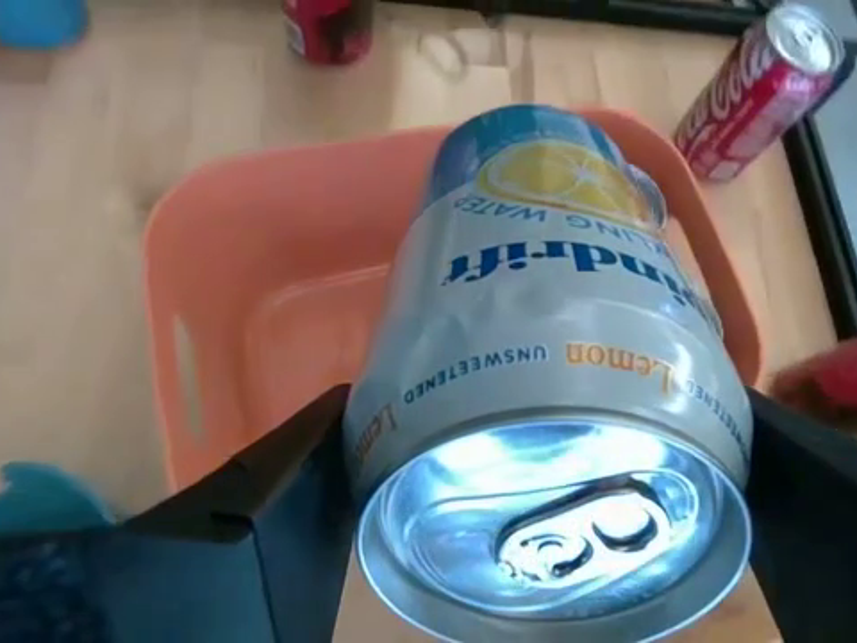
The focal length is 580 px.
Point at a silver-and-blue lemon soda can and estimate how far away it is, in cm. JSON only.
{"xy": [547, 429], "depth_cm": 7.0}
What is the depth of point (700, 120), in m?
0.434
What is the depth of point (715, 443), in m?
0.075
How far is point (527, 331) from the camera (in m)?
0.077
